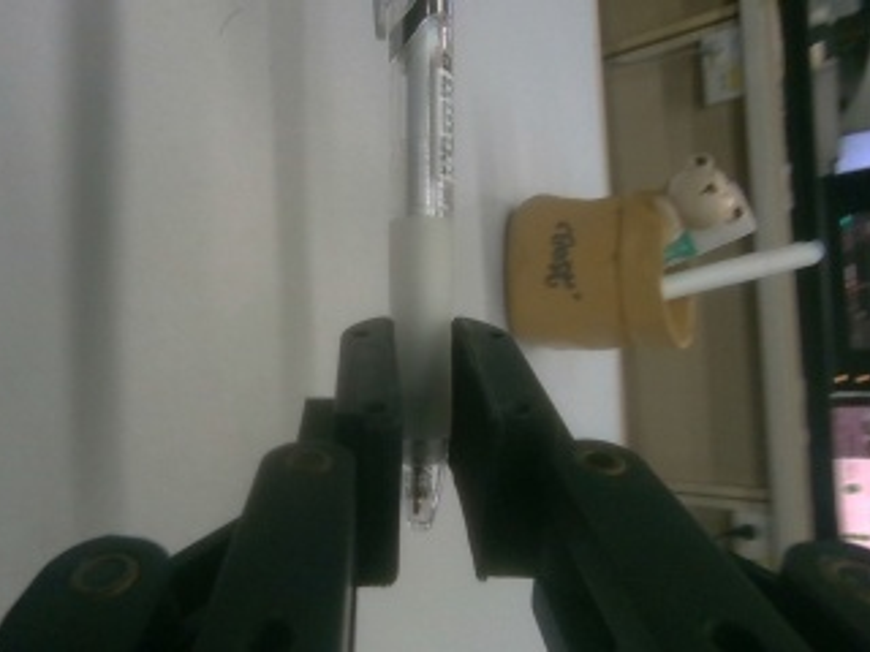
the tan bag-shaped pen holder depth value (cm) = 27.7
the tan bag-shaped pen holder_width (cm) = 7.1
